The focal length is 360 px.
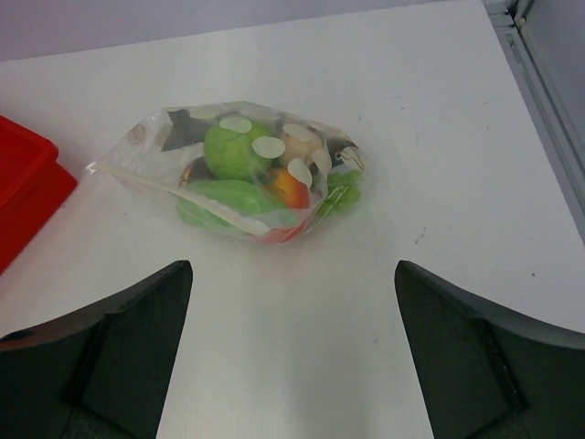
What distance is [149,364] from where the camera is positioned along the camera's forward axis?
0.351 feet

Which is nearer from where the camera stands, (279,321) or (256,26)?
(279,321)

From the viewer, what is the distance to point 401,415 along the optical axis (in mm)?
339

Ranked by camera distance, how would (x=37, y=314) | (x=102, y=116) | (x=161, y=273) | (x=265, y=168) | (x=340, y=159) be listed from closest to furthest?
(x=161, y=273)
(x=265, y=168)
(x=340, y=159)
(x=37, y=314)
(x=102, y=116)

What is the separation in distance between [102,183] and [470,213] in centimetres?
47.9

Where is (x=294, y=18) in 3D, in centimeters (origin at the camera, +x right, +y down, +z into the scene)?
(-0.2, -33.3, 57.9)

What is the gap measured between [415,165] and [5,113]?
64.2 cm

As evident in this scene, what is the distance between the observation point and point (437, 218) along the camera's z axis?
0.42m

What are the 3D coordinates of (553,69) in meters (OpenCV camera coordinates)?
(0.359, -0.216, 0.494)

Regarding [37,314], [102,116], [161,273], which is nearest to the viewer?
[161,273]

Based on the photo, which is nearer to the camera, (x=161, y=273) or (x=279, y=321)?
(x=161, y=273)

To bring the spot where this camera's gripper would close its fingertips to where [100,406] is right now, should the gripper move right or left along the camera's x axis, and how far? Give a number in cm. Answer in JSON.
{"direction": "left", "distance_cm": 4.3}

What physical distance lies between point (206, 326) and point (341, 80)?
0.38m

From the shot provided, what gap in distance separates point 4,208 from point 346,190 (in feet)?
1.28

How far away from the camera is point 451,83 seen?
19.52 inches

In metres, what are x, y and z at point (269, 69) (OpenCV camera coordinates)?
(-0.041, -0.236, 0.545)

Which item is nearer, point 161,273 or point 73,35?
point 161,273

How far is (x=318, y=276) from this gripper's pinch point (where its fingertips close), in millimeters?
260

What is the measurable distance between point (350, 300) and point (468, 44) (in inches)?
16.53

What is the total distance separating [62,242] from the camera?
46.0cm

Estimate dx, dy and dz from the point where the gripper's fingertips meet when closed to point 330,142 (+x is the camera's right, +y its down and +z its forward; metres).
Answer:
(0.038, -0.104, 0.226)

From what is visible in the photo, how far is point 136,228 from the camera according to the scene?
457 mm

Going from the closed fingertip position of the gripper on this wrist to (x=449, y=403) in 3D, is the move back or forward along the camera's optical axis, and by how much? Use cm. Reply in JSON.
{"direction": "back", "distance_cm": 5.0}

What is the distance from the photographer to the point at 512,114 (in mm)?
465

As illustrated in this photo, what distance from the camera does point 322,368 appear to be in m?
0.36

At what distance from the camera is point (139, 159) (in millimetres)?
376

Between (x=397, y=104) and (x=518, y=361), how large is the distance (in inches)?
18.67
